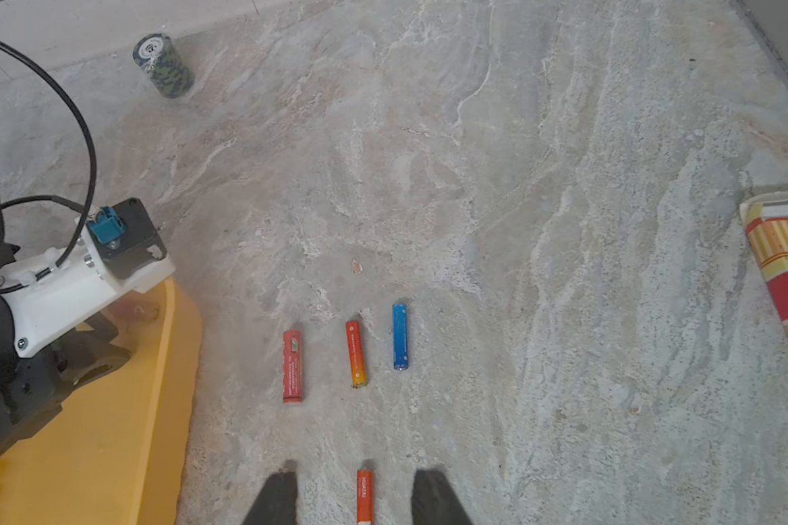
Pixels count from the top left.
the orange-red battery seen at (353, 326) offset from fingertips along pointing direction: 20.6cm
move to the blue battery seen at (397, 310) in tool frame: 3.0cm to the right; 10.8cm down; 21.0cm forward
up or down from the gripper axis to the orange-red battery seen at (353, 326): down
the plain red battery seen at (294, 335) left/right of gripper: left
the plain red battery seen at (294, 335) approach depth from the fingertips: 20.7cm
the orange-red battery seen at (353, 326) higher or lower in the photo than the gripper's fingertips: higher
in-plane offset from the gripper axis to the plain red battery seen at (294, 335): 4.6cm to the left; 12.7cm down
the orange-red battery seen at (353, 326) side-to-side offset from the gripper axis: 0.2cm to the left
